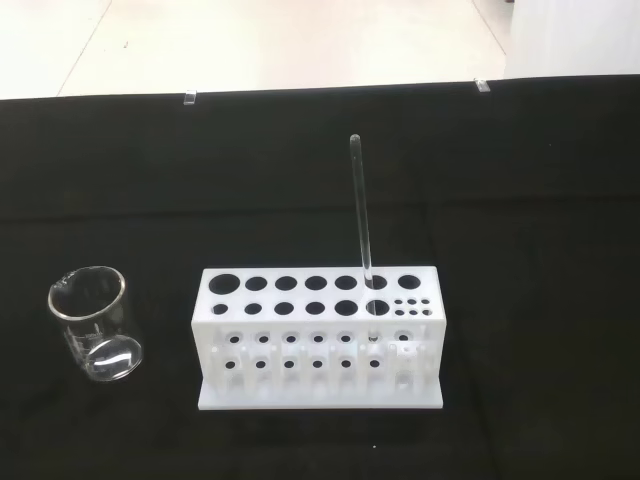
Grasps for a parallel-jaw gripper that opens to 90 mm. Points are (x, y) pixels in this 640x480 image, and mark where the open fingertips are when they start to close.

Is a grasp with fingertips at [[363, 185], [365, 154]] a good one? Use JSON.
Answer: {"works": true}

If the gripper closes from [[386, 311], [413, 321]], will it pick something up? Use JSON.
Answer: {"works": false, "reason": "too_narrow"}

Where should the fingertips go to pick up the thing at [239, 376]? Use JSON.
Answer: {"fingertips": [[332, 172], [373, 180]]}

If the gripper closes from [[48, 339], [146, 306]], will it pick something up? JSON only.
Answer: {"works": true}

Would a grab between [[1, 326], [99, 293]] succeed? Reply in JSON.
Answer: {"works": false, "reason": "finger_hits_object"}

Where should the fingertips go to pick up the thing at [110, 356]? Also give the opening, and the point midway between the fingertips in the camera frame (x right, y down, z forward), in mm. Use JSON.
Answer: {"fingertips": [[46, 331], [141, 294]], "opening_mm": 90, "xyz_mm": [-217, 68, 586]}

